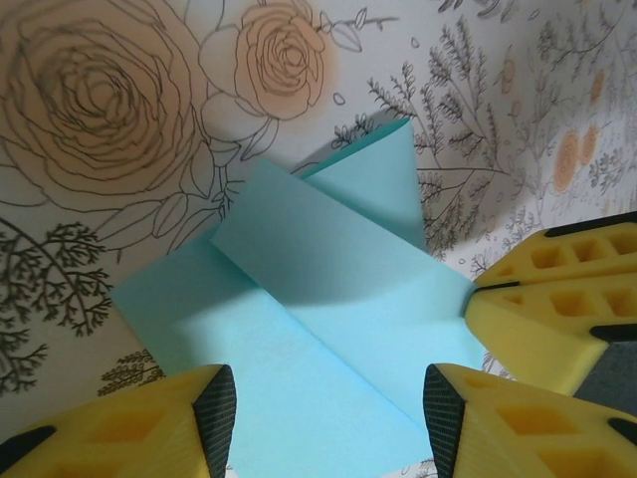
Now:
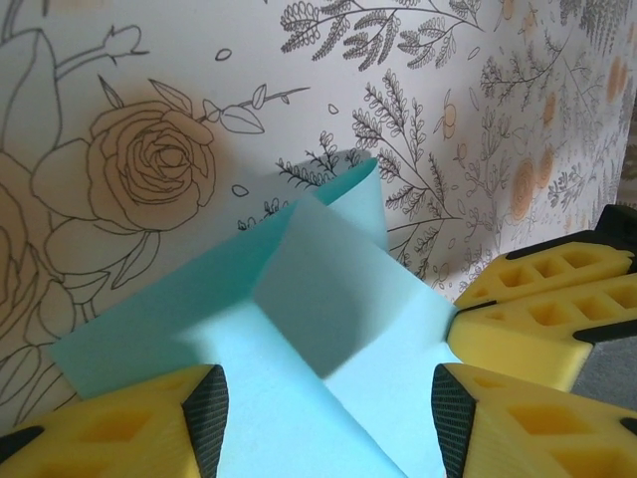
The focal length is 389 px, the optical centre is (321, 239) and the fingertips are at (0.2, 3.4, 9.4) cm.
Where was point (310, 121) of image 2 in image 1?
[396, 50]
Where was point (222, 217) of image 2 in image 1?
[324, 119]
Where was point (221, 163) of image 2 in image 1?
[328, 71]
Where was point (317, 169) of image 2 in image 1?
[397, 95]
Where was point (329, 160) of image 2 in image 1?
[408, 90]
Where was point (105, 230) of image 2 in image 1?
[241, 107]
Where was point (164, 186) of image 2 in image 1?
[286, 81]
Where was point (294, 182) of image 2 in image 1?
[379, 103]
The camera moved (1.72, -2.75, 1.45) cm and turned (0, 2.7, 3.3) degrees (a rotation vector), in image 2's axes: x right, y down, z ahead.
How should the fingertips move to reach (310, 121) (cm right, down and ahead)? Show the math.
Same point in image 1: (396, 50)
Lens distortion: small
Without the rotation = (396, 50) rotated by (0, -2.7, -3.3) degrees = (366, 48)
Disparity in y = 48 - 121 = -73 px
Pixels from centre = 48 - 239 = -191 px
Depth = (focal length × move down - pixels from centre × move ahead) / disparity = (389 × (-2.75) - (-191) × 1.45) / (-73) = (-1069.75 - (-276.95)) / (-73) = -792.8 / (-73) = 10.9 cm
Right of the camera = (x - centre x) × depth / focal length = (310 - 321) × 10.9 / 389 = -0.3 cm
Down from the camera = (y - centre y) × depth / focal length = (121 - 239) × 10.9 / 389 = -3.3 cm
Offset = (right, down, depth) - fingertips = (-0.3, -3.3, 10.9) - (0.2, 3.4, 9.4) = (-0.5, -6.7, 1.5) cm
Is that point where the fingertips would close? no
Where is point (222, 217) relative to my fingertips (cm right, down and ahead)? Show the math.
Same point in image 1: (324, 119)
Lens distortion: small
Without the rotation = (324, 119) rotated by (0, -2.7, -3.3) degrees = (299, 119)
Disparity in y = 119 - 217 = -98 px
Pixels from centre = 119 - 239 = -120 px
Depth = (focal length × move down - pixels from centre × move ahead) / disparity = (389 × (-2.75) - (-120) × 1.45) / (-98) = (-1069.75 - (-174)) / (-98) = -895.75 / (-98) = 9.1 cm
Right of the camera = (x - centre x) × depth / focal length = (222 - 321) × 9.1 / 389 = -2.3 cm
Down from the camera = (y - centre y) × depth / focal length = (217 - 239) × 9.1 / 389 = -0.5 cm
Offset = (right, down, depth) - fingertips = (-2.3, -0.5, 9.1) - (0.2, 3.4, 9.4) = (-2.5, -3.9, -0.3) cm
Is that point where the fingertips would close? no
